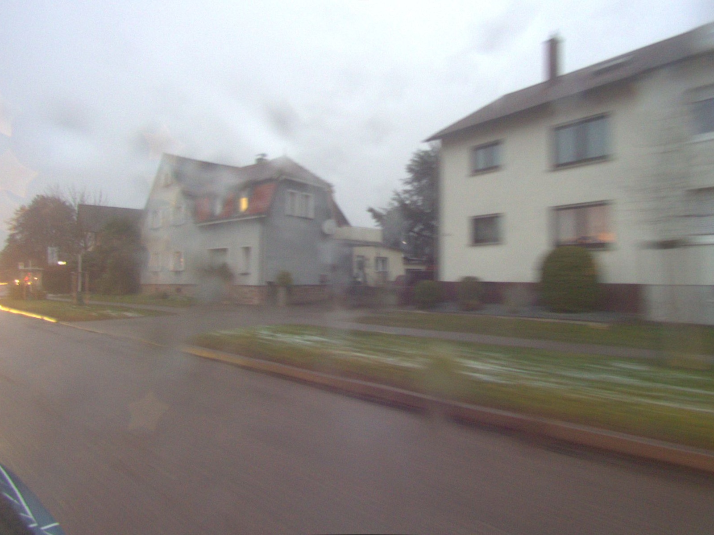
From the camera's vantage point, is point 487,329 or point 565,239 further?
point 565,239

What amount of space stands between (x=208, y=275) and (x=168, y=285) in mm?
4684

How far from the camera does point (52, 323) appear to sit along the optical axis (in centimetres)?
1590

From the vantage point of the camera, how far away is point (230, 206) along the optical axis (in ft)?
82.8

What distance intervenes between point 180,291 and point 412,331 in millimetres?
21083

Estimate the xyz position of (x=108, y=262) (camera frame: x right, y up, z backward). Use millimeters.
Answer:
(-19566, 410, -35524)

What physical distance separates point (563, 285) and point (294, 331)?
25.3 ft

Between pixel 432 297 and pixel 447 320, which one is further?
pixel 432 297

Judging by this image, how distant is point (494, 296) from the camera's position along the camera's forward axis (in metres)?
16.9

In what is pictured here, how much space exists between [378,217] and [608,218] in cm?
3123

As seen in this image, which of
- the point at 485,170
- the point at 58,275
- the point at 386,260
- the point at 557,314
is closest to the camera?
the point at 557,314

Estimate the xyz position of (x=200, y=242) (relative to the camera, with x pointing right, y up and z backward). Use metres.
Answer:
(-9.45, 1.46, -27.07)

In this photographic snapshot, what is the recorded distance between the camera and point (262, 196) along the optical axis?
23.5 metres

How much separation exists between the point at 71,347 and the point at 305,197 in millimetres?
16923

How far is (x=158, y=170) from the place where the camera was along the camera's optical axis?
30.3m

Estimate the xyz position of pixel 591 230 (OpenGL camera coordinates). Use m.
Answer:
(7.66, 1.19, -14.36)

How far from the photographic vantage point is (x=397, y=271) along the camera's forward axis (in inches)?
1501

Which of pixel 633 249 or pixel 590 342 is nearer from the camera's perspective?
pixel 590 342

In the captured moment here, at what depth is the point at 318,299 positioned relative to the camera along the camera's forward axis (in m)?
26.0

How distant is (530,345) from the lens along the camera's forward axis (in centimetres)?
957

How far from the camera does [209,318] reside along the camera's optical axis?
664 inches

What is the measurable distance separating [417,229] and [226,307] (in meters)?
22.4

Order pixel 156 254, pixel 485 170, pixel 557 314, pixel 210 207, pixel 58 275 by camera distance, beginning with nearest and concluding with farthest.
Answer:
pixel 557 314 < pixel 485 170 < pixel 210 207 < pixel 156 254 < pixel 58 275
